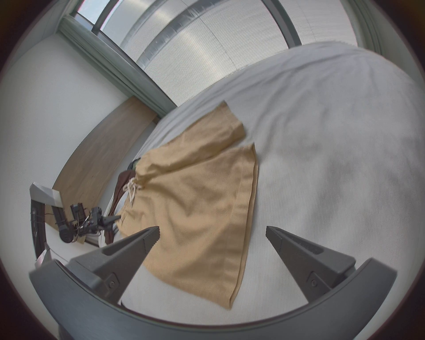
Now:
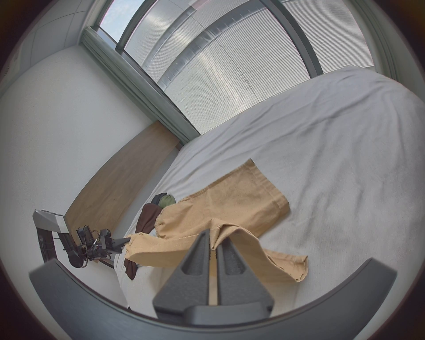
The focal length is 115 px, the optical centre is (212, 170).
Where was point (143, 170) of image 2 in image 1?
[121, 144]
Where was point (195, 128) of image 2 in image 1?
[172, 100]
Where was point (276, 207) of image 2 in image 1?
[230, 130]
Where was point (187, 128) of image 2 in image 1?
[164, 101]
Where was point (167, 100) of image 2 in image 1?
[143, 73]
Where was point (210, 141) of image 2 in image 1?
[186, 107]
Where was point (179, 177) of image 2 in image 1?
[154, 143]
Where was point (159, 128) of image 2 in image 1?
[135, 103]
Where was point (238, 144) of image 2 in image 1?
[209, 102]
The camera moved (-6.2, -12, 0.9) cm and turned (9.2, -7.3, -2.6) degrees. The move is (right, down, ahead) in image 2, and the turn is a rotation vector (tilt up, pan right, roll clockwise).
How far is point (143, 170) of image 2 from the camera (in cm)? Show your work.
Match in image 1: (121, 144)
Lens distortion: too large to triangulate
Estimated depth ≈ 100.6 cm
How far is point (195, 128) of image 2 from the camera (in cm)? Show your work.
Match in image 1: (172, 100)
Lens distortion: too large to triangulate
Estimated depth ≈ 135.8 cm
